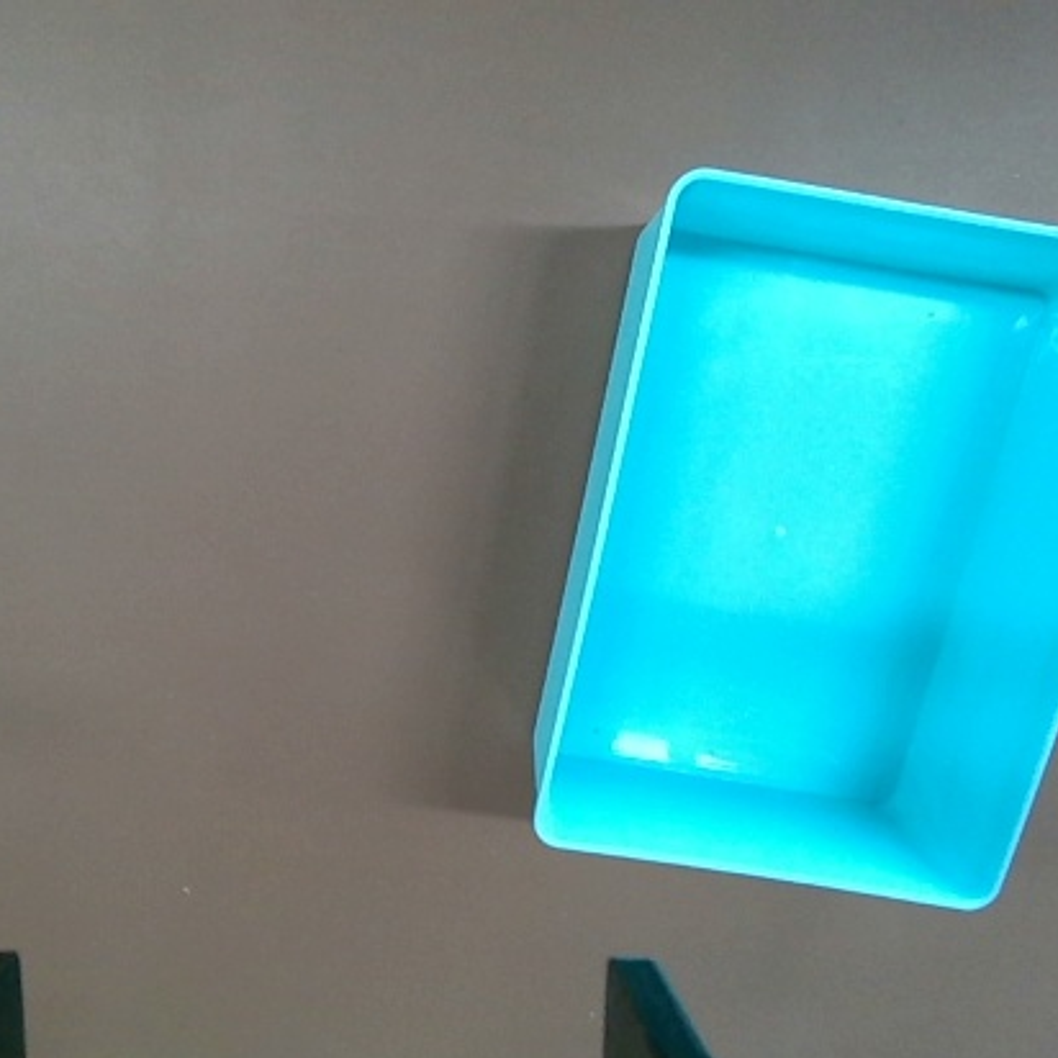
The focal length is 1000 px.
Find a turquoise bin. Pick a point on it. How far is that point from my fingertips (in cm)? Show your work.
Where the fingertips would meet: at (323, 982), depth ≈ 16.4 cm
Turquoise bin: at (887, 412), depth ≈ 53.5 cm
Ahead = object depth − fingertip depth = 53.5 − 16.4 = 37.1 cm
Right of the fingertips ≈ 28.1 cm
Down from the fingertips ≈ -17.3 cm
Straight-line distance = √(ahead² + right² + down²) = √(37.1² + 28.1² + (-17.3)²) = 49.7 cm
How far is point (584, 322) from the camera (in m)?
0.532
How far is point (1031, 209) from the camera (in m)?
0.511
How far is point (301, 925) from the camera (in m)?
0.634
